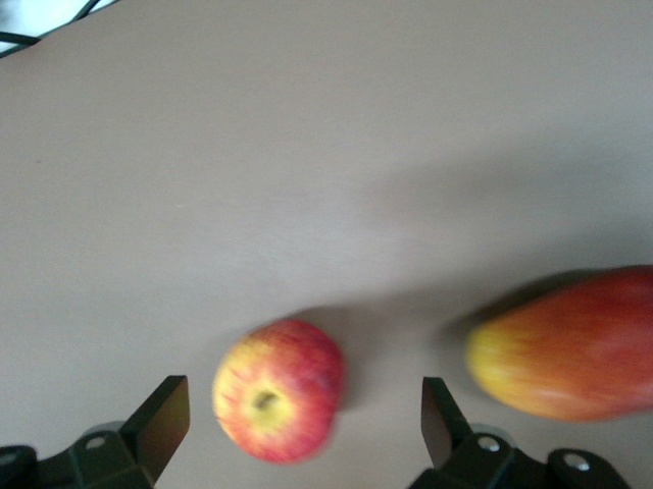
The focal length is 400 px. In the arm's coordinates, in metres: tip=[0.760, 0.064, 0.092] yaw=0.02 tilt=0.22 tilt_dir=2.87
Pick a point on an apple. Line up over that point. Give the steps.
Apple: at (280, 381)
Going straight down, the gripper lands at: (327, 365)
Offset right in the image ≈ -0.022 m
Offset up in the image ≈ -0.006 m
Image right, in the arm's axes = (cos(yaw), sin(yaw)) = (cos(0.02), sin(0.02)) = (1.000, 0.020)
Image up, in the arm's axes = (-sin(yaw), cos(yaw)) = (-0.020, 1.000)
Move = offset right × image right + offset up × image up = -0.022 × (1.000, 0.020) + (-0.006) × (-0.020, 1.000) = (-0.022, -0.006) m
Target = tip + move = (0.760, 0.064) + (-0.022, -0.006) = (0.738, 0.058) m
Distance to move = √((-0.022)² + (-0.006)²) = 0.023 m
Lined up before the move (within 0.02 m)? 0.023 ≥ 0.02, so no
